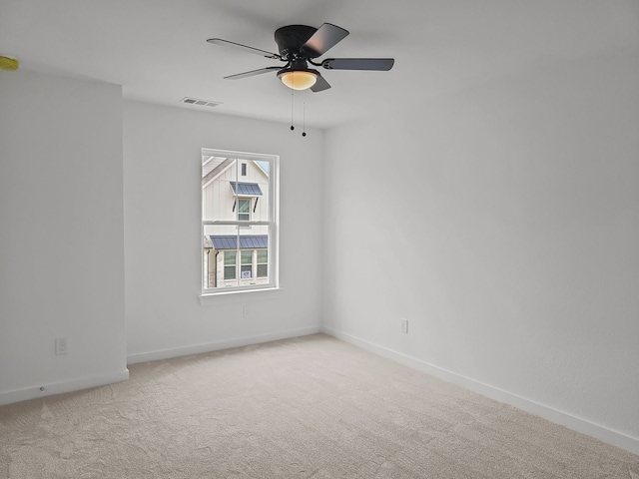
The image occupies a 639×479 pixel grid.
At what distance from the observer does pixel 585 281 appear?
3.01 m

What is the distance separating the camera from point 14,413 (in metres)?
3.20

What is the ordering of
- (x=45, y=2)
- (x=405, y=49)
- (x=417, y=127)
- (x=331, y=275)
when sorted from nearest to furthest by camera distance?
(x=45, y=2) → (x=405, y=49) → (x=417, y=127) → (x=331, y=275)

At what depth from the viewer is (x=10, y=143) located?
3.35m

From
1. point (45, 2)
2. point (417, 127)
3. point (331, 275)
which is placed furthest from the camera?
point (331, 275)

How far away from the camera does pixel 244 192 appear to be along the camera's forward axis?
501 cm

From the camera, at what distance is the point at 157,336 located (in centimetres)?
442

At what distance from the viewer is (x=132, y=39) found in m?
2.73

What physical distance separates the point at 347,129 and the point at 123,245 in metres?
2.65

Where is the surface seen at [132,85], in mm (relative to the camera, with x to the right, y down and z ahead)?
(-1527, -1258, 3699)

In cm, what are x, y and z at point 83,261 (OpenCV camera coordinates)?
(-189, 18, 364)

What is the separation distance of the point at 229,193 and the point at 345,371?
224 centimetres

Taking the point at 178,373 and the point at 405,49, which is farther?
the point at 178,373

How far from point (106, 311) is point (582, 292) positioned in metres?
3.60

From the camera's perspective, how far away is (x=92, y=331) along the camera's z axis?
3.70 m

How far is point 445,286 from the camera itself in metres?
4.00

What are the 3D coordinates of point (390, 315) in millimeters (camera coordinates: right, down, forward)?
(720, 770, 4574)

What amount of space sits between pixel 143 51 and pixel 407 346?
3340 millimetres

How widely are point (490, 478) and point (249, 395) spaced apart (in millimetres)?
1841

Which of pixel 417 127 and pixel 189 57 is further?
pixel 417 127

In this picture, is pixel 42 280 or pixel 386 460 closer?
pixel 386 460

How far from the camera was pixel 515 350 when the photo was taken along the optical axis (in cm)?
345

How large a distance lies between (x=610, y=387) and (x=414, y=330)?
5.56 ft
